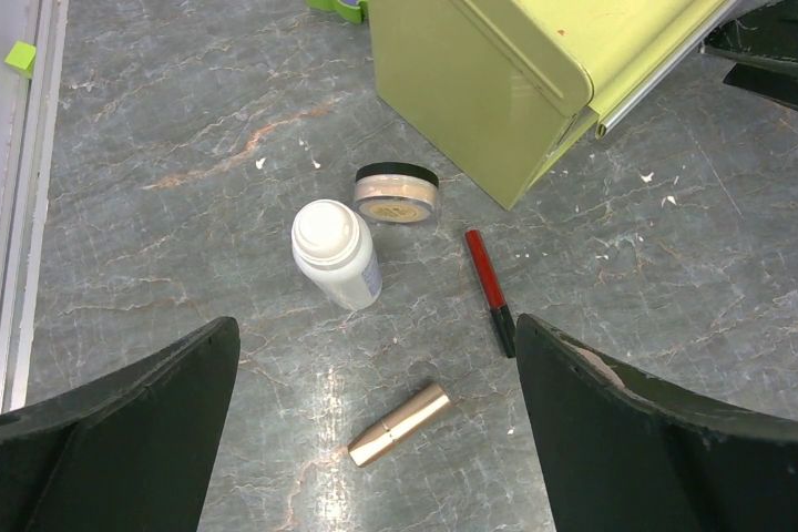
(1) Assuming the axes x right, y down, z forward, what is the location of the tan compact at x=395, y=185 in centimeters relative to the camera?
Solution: (1.0, -5.6, 32.6)
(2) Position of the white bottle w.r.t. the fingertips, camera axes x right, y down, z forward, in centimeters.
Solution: (-2.1, -3.0, 8.0)
